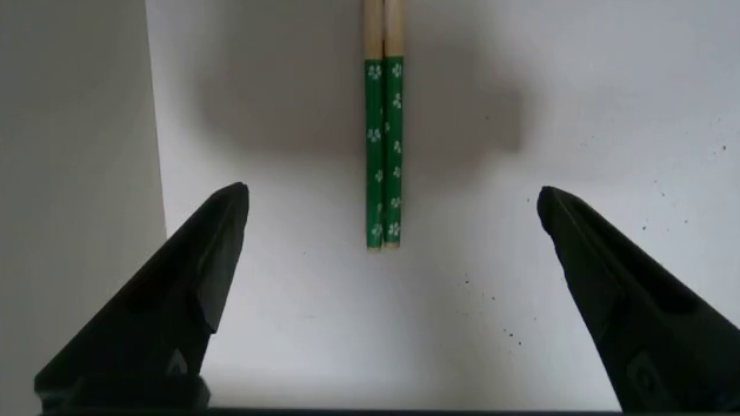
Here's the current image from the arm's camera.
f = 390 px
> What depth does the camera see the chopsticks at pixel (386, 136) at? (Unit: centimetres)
14.6 centimetres.
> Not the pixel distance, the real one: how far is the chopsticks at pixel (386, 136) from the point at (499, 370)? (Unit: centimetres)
12.5 centimetres.
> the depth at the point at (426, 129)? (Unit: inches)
5.7 inches.
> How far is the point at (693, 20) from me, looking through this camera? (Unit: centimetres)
13.0 centimetres.
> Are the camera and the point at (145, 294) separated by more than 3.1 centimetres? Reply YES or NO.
YES.
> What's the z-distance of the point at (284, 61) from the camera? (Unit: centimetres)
13.5 centimetres.
